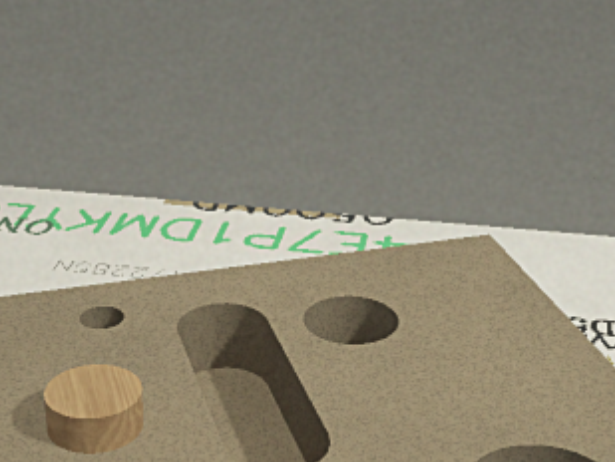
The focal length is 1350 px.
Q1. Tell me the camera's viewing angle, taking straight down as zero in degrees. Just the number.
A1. 64

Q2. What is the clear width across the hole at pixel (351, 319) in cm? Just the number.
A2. 3.3

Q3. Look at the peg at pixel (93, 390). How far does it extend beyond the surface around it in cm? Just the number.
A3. 1.2

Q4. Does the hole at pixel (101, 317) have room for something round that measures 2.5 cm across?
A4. No.

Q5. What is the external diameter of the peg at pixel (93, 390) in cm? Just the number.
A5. 2.9

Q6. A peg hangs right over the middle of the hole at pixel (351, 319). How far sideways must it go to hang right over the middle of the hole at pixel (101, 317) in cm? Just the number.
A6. 8.6

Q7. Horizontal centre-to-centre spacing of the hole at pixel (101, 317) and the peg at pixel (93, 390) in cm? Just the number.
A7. 6.4

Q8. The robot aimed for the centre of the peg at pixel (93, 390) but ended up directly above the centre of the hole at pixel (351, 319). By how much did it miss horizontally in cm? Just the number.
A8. 10.2

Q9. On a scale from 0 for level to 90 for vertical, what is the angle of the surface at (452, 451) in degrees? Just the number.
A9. 0

